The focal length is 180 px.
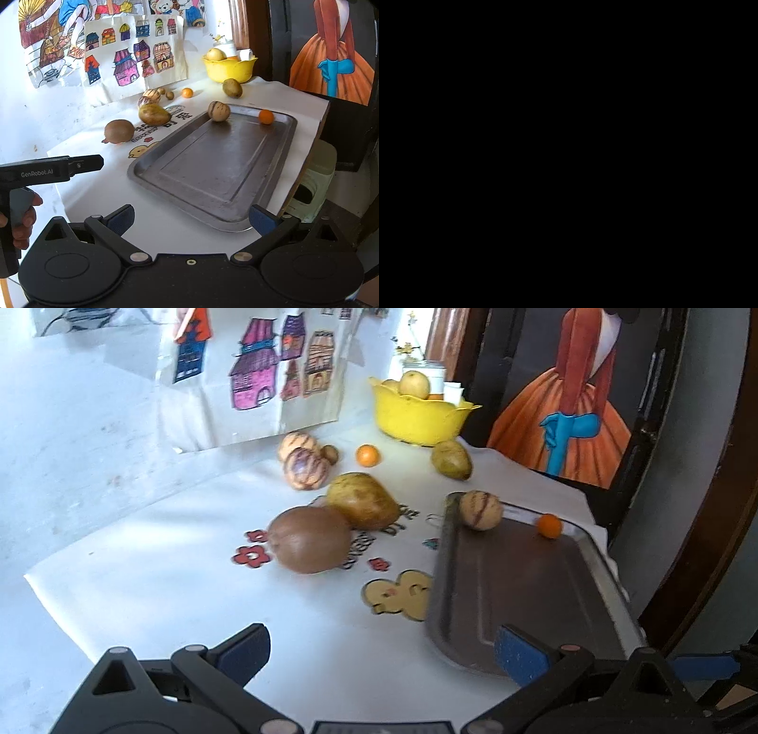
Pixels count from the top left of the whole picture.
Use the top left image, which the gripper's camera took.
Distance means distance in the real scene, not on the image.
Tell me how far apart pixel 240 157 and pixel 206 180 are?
0.071 metres

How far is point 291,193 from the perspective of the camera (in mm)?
202

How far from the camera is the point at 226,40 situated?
0.553m

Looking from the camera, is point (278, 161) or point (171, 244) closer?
point (171, 244)

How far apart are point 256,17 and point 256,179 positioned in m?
0.722

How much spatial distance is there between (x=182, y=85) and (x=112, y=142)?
39.5cm

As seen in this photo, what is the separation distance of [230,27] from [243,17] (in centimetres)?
7.9

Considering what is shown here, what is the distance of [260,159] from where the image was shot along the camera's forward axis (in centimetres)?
25.5

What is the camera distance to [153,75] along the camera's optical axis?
503 mm

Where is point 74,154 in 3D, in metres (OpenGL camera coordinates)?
(-0.260, 0.020, -0.333)

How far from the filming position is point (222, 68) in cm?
52.1

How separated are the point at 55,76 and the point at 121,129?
26.2cm

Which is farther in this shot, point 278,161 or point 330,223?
point 278,161

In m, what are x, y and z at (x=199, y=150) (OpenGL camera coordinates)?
(0.012, 0.021, -0.291)

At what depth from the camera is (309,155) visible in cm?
25.5

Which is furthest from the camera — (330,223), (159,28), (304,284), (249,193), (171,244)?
(159,28)

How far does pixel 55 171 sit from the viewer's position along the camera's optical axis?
0.118 m

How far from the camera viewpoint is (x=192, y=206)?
0.621ft

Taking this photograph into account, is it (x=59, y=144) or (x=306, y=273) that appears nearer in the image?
(x=306, y=273)

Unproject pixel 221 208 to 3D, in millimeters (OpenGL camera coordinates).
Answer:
(34, -52, -197)

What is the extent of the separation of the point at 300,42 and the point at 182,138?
0.817m

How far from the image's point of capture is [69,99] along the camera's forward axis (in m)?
0.364

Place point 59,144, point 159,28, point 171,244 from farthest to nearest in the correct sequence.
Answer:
1. point 159,28
2. point 59,144
3. point 171,244
